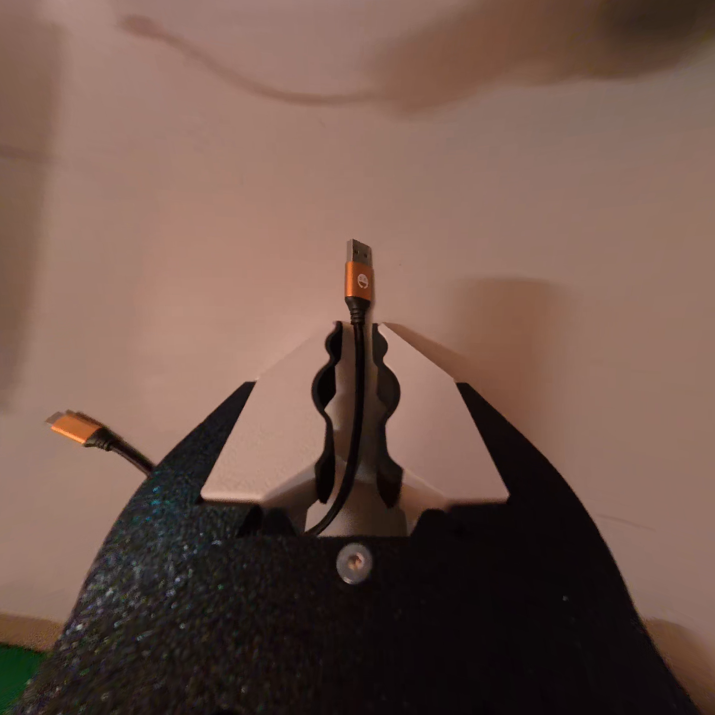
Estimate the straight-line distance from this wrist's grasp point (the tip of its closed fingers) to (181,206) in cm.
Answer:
12.2

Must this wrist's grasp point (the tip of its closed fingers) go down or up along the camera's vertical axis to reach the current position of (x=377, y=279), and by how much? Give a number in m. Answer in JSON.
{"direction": "up", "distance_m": 0.026}

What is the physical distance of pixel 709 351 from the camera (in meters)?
0.138

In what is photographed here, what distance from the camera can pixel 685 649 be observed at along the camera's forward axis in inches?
5.46

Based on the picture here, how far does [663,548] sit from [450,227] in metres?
0.183

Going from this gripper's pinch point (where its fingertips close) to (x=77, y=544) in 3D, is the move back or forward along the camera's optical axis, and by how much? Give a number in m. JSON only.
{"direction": "forward", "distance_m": 0.021}

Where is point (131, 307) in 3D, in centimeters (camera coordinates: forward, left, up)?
(17.1, 12.9, 2.8)

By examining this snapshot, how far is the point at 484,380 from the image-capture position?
15.0 cm

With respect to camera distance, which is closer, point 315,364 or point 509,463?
point 509,463

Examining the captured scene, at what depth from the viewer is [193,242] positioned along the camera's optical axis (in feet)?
0.549

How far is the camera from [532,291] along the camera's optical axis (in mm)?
147

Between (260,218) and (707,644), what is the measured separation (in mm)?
299

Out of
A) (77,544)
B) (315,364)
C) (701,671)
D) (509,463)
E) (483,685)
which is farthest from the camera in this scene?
(77,544)

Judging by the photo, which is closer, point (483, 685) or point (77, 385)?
point (483, 685)

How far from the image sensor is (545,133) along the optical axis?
0.481 ft

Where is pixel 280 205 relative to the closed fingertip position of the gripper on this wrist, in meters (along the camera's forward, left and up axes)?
(0.009, 0.041, 0.067)

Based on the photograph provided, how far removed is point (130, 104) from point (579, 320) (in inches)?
10.65

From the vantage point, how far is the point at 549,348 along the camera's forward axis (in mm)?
146

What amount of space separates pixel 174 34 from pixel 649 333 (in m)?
0.296

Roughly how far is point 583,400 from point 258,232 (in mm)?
187

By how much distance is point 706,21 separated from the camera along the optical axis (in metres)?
0.138

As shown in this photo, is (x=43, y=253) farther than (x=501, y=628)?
Yes

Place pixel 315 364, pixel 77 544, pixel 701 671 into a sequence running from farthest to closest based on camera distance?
pixel 77 544, pixel 701 671, pixel 315 364

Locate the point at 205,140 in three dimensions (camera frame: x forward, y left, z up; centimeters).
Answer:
(16.7, 8.4, 12.1)

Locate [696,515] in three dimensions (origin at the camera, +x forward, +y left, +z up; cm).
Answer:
(13.8, -15.6, -7.3)

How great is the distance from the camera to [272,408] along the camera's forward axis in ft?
0.284

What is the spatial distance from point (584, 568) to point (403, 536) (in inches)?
4.56
